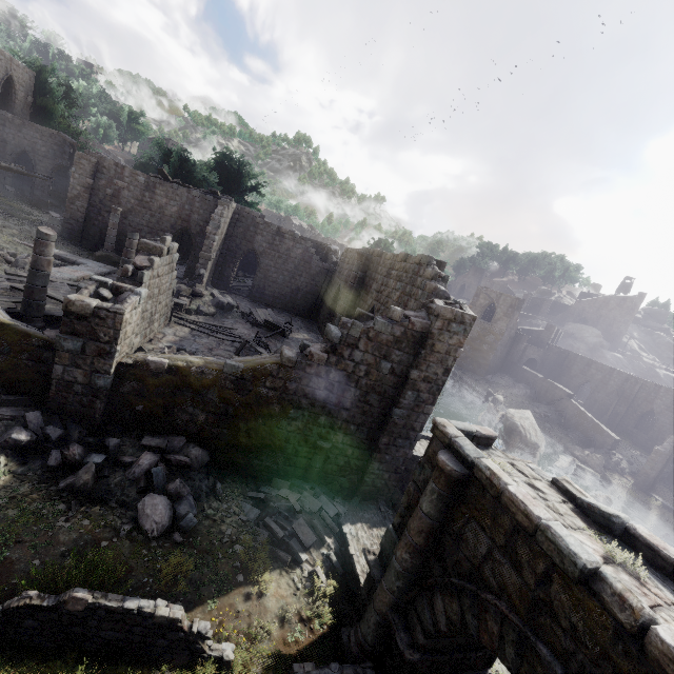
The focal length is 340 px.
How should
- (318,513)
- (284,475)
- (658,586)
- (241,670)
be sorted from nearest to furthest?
1. (658,586)
2. (241,670)
3. (318,513)
4. (284,475)

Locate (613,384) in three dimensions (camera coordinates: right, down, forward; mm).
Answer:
(34248, 5936, 41750)

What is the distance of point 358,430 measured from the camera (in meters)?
11.5

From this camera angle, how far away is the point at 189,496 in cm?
893

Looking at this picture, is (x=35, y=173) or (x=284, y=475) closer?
(x=284, y=475)

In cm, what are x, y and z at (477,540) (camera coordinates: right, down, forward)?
(236, 342, 565)

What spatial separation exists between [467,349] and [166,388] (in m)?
44.0

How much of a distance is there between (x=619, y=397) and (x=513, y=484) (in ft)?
152

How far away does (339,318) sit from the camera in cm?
2041

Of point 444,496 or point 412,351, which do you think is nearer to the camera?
point 444,496

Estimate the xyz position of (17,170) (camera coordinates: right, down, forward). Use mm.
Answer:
(-20910, -10920, 22047)

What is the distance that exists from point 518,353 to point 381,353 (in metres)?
42.6

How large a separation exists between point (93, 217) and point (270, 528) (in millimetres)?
26724

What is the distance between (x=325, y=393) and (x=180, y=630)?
21.3 ft

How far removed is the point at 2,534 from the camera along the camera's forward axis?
6.51 m

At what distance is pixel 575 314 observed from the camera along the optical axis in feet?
244

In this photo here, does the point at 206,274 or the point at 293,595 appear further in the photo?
the point at 206,274

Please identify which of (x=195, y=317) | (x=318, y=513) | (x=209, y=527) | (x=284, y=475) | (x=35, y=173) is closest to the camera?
(x=209, y=527)

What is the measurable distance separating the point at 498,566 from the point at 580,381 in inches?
1979

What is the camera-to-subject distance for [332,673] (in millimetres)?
6312

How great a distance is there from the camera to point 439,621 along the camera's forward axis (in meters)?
5.94

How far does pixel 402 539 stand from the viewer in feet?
22.7

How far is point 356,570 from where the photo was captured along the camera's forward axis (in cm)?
894
